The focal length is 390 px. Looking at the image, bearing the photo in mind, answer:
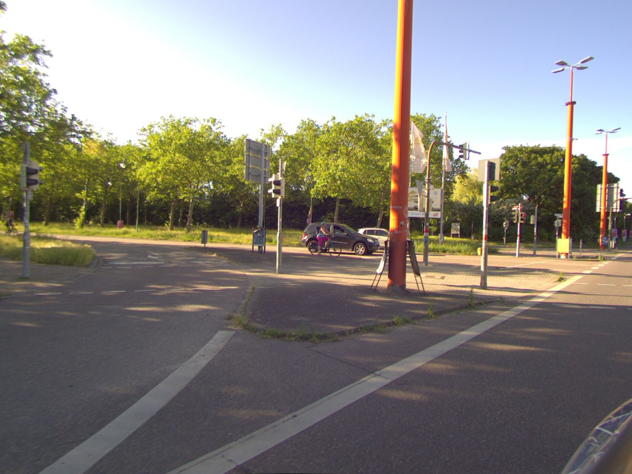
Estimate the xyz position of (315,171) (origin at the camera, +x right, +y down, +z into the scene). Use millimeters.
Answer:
(-72, -5232, 32604)

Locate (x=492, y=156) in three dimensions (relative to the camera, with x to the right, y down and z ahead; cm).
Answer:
(491, -217, 1122)

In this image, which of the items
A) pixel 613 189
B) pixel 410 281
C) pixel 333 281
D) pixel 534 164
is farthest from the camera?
pixel 534 164

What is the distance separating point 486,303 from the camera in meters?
8.75

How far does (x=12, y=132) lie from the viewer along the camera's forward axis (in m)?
19.2

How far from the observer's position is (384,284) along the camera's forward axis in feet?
34.9

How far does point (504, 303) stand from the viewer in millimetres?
8802

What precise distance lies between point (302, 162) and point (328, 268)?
37530mm

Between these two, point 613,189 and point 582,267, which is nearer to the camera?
point 582,267

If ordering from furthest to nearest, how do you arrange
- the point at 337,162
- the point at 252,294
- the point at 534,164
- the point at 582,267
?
the point at 534,164 → the point at 337,162 → the point at 582,267 → the point at 252,294

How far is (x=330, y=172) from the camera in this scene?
100ft

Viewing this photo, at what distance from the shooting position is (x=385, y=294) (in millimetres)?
8904

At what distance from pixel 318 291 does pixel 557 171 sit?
5412cm

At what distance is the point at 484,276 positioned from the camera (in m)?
13.7

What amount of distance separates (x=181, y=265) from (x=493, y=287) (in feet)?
32.8

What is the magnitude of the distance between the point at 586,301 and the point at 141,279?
10.9 metres

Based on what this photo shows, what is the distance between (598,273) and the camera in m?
15.6

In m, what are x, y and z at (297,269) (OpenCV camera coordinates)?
(-0.65, 1.06, 13.47)

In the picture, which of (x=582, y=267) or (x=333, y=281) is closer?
(x=333, y=281)

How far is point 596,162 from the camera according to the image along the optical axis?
5703 cm

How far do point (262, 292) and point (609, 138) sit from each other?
4959 centimetres

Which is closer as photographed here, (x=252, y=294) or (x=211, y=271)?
(x=252, y=294)

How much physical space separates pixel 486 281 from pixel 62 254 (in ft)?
47.2
